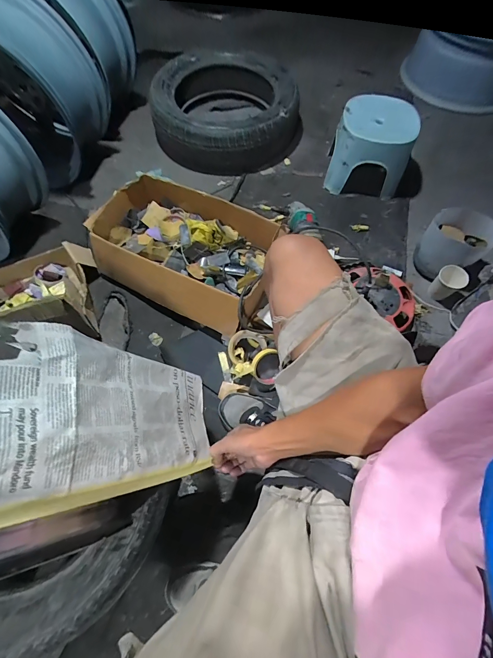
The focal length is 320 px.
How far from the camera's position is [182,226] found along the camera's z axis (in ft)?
2.928

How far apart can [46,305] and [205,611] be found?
65.4 cm

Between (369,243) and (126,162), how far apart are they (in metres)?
0.889

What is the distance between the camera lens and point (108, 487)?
39.0cm

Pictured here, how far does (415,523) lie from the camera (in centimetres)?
29.1

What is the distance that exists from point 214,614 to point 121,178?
1.241m

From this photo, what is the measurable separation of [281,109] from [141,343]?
2.873 feet

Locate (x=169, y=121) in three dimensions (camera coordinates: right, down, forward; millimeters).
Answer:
(-257, -687, 1067)

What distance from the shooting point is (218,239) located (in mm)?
924

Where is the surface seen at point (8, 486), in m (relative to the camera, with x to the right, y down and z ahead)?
(-0.229, 0.151, 0.308)

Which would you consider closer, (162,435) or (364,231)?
(162,435)

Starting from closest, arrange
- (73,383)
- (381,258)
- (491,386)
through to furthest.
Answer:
1. (491,386)
2. (73,383)
3. (381,258)

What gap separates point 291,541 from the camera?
1.241 feet

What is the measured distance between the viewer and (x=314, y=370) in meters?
0.484

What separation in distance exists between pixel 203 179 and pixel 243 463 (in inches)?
37.53

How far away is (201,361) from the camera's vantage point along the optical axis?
2.907 feet

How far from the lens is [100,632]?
0.609 meters

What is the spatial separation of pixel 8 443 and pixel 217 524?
491mm

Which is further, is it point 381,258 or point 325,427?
point 381,258

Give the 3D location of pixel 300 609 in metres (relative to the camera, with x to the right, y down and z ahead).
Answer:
(0.057, 0.292, 0.335)

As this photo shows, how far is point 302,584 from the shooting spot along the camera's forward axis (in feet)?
1.145

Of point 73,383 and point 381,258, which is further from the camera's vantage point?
point 381,258

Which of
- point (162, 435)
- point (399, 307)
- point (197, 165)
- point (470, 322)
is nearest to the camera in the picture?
point (470, 322)
